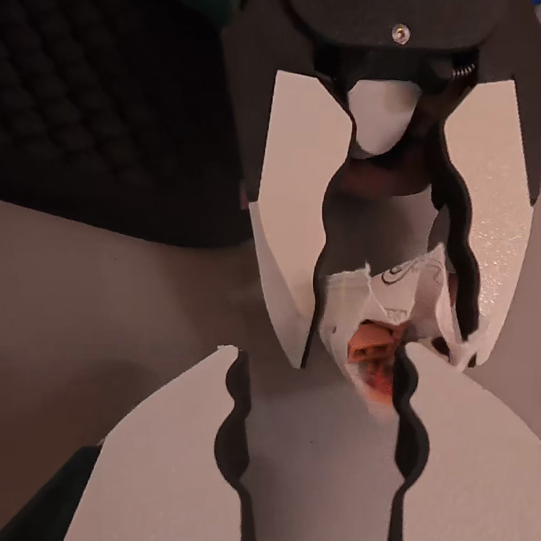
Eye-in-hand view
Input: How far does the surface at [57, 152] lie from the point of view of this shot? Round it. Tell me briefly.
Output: The depth of the surface at [57, 152] is 10 inches.
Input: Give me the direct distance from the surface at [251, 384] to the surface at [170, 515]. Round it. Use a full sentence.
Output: The distance separating the surface at [251, 384] and the surface at [170, 515] is roughly 6 inches.
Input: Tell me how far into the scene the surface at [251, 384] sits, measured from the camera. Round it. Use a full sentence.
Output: The picture puts the surface at [251, 384] at a depth of 9 inches.
